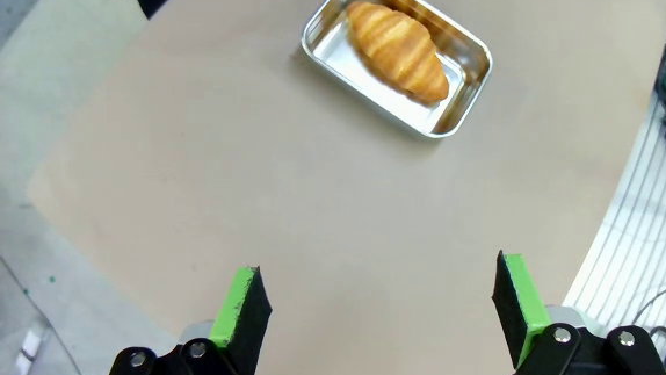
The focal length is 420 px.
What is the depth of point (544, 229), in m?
0.471
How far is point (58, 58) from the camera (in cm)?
127.1
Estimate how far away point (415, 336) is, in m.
0.421
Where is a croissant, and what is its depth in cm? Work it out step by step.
Position in the image: (396, 45)
Edge pixels: (347, 12), (448, 86)
Apparent size = √((448 − 347)² + (86 − 12)²) = 125 px
Actual size ≈ 13.9 cm
Distance = focal length × actual size / apparent size = 420 × 13.9 / 125 = 46.7 cm
